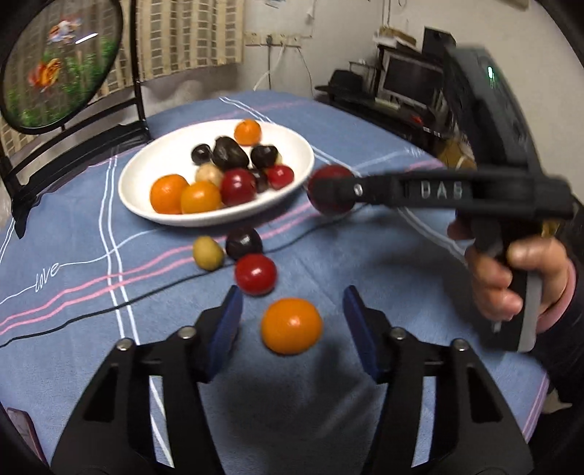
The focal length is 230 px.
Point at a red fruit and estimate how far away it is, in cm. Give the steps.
Pixel: (254, 274)
Edge pixels: (234, 274), (277, 274)
Apparent span = 277 - 234 = 43 px
Actual span ~ 3.1 cm
Depth = focal length * actual span / apparent span = 230 * 3.1 / 43 = 16.6 cm
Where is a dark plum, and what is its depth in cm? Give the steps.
Pixel: (243, 243)
Edge pixels: (225, 248), (260, 238)
Apparent span = sqrt((260 - 225)**2 + (248 - 238)**2) = 36 px
Actual span ~ 3.0 cm
Depth = focal length * actual span / apparent span = 230 * 3.0 / 36 = 19.2 cm
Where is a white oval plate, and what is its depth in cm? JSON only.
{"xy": [146, 172], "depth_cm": 25.5}
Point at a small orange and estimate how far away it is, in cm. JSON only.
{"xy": [291, 325], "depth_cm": 12.2}
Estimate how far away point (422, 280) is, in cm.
17.9
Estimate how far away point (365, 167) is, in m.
0.297
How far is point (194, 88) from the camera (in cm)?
82.8
